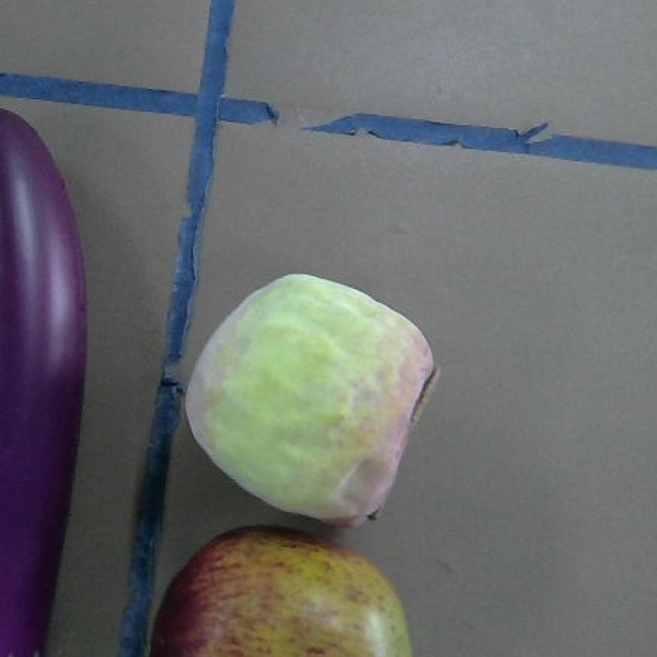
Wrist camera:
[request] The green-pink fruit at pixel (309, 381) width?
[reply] around 2.5 inches
